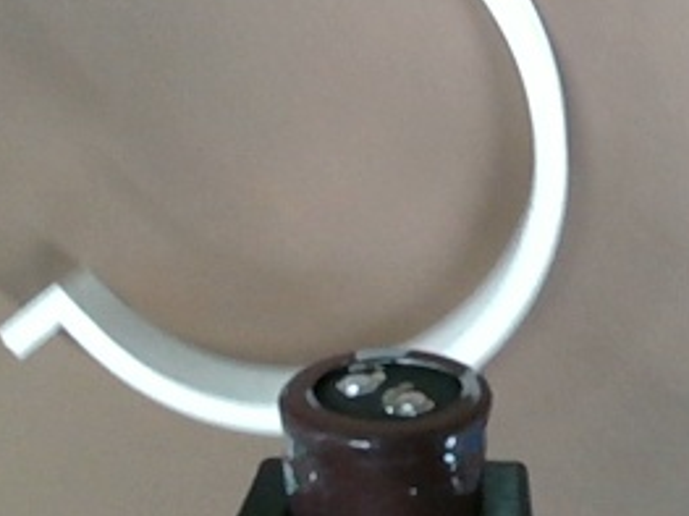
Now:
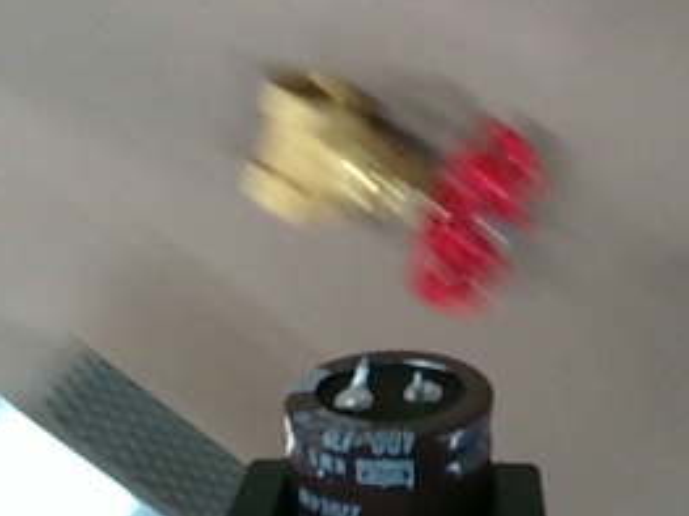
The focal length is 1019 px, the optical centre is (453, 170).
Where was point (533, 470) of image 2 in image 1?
on the gripper
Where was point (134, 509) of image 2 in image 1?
out of view
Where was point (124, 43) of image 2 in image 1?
out of view
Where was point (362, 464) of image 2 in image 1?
moved
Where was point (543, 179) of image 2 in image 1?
out of view
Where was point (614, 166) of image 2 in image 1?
out of view
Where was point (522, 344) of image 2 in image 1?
out of view
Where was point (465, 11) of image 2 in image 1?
out of view
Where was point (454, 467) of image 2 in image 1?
moved
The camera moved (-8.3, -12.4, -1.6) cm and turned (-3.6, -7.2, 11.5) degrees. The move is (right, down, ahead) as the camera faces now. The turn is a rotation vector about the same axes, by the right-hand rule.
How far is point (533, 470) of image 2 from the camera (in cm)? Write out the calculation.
Same point in image 1: it moves with the camera, so can't triangulate
Estimated depth ~ 15.7 cm
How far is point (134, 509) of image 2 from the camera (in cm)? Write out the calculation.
Same point in image 1: out of view, so can't triangulate
Estimated depth ~ 30.0 cm
